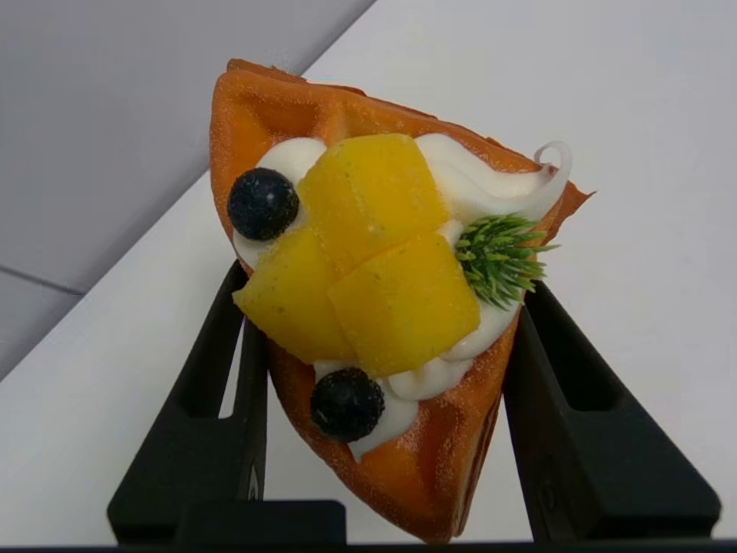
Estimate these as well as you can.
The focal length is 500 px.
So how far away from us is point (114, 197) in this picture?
Point (114, 197) appears at a camera distance of 0.275 m.
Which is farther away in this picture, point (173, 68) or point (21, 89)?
Between point (173, 68) and point (21, 89), the object deeper in the scene is point (173, 68).
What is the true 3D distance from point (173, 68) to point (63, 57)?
From point (173, 68) to point (63, 57) it is 0.054 m.
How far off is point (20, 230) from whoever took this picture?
In camera coordinates, point (20, 230) has a depth of 0.245 m.
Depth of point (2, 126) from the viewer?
Point (2, 126) is at a depth of 0.209 m.
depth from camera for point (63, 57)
Point (63, 57) sits 0.209 m from the camera.
